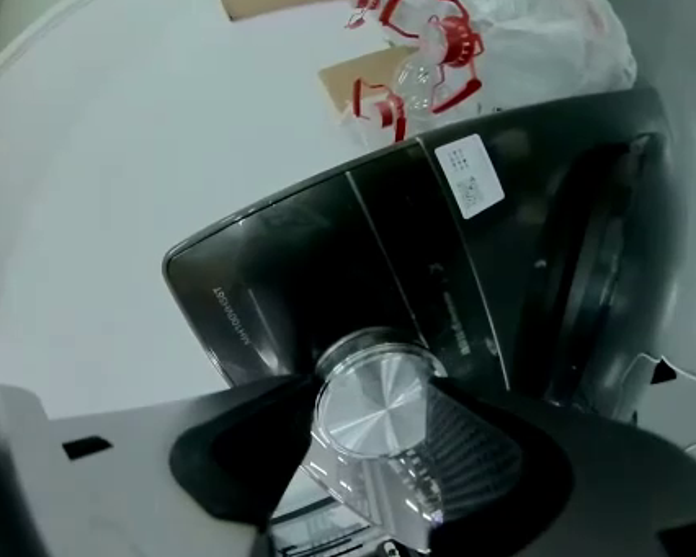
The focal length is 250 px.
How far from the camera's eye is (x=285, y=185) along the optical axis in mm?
773

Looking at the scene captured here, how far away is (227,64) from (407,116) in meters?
0.674

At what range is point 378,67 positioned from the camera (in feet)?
2.336

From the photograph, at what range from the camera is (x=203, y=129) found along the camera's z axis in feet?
2.190

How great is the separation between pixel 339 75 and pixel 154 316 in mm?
1060

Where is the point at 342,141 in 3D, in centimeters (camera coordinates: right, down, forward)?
(-2.5, -47.6, 78.2)

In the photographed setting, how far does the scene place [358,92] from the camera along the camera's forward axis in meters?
0.505

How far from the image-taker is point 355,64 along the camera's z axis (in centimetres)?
70.4

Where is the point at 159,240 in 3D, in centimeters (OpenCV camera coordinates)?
(-62.6, -11.2, 71.0)

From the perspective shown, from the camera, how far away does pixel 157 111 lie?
0.611 metres

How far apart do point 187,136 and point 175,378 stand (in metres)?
0.858

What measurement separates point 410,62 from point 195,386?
1.264m

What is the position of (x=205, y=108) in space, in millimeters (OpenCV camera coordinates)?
(-485, -548, 651)

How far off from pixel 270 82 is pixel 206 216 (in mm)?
504

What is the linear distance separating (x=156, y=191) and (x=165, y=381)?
2.253 ft

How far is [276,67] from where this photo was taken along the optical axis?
0.670 meters

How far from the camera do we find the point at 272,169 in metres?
0.752

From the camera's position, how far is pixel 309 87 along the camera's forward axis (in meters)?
0.712
